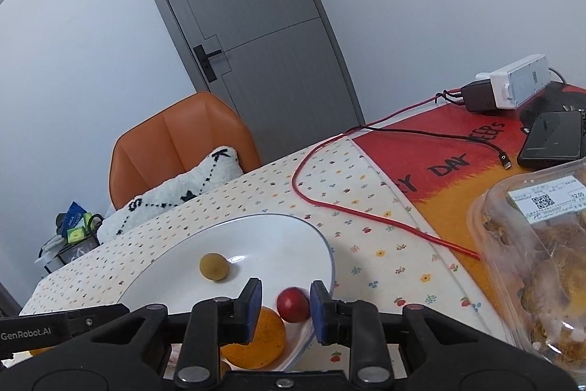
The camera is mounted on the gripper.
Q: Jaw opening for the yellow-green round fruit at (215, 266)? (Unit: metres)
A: Close to 0.029 m.
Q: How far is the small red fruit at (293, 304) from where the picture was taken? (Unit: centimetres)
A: Estimated at 18.2 cm.
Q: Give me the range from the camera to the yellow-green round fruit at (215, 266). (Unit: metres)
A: It's 0.271 m away.
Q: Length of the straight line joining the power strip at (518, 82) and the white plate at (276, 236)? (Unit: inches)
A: I'd say 15.1 in.
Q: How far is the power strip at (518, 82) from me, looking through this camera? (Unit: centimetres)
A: Looks like 29.9 cm.
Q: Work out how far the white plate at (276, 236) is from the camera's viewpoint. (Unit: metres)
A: I'd say 0.267 m.
